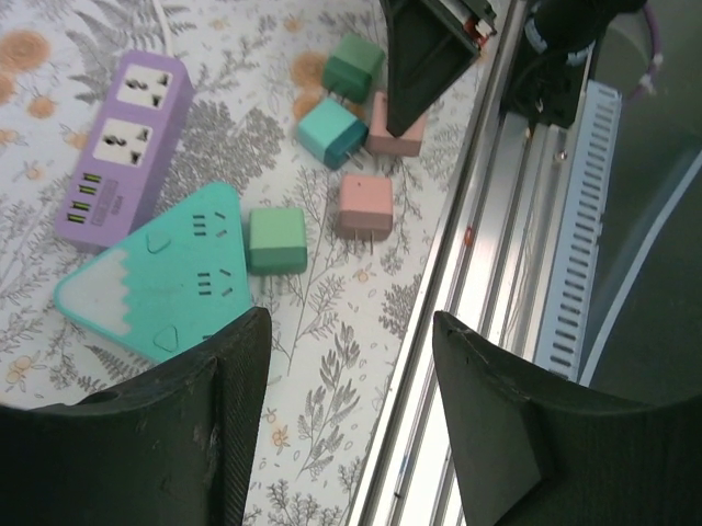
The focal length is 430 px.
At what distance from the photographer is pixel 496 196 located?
375mm

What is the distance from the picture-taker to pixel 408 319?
334 millimetres

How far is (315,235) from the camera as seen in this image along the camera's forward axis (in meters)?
0.34

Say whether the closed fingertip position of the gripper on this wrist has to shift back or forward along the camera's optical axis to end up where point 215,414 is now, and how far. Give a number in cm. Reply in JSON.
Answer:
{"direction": "back", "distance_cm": 5.7}

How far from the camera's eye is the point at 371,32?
0.40 meters

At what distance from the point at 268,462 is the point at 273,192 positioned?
0.662ft

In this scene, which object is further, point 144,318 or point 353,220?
point 353,220

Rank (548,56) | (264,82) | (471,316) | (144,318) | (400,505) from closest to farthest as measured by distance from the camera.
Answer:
1. (144,318)
2. (400,505)
3. (471,316)
4. (264,82)
5. (548,56)

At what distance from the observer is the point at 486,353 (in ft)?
0.33

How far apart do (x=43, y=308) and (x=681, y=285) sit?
1.691 ft

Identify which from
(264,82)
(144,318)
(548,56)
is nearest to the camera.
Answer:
(144,318)

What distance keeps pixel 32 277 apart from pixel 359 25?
0.35 metres

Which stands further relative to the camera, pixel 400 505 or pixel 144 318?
pixel 400 505

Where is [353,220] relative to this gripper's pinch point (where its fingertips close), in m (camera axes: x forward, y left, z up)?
(0.173, -0.004, 0.051)

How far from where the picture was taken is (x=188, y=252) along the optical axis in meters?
0.29

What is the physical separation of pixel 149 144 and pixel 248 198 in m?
0.08

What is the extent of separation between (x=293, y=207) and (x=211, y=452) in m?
0.24

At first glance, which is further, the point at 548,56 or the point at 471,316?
the point at 548,56

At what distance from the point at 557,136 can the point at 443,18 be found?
190mm

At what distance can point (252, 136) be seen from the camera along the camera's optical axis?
14.07 inches

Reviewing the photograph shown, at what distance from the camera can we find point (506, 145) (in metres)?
0.39

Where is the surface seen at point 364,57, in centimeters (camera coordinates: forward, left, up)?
(36.2, -1.5, 17.5)

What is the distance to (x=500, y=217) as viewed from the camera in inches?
14.58

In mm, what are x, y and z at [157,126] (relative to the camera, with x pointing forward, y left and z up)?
(315, 140, 102)

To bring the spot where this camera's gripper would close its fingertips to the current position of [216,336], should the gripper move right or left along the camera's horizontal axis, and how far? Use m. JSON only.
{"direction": "left", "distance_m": 0.036}

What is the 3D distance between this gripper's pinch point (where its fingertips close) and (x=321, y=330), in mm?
177

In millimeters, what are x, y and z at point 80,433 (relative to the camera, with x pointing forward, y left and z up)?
(48, 30, -19)
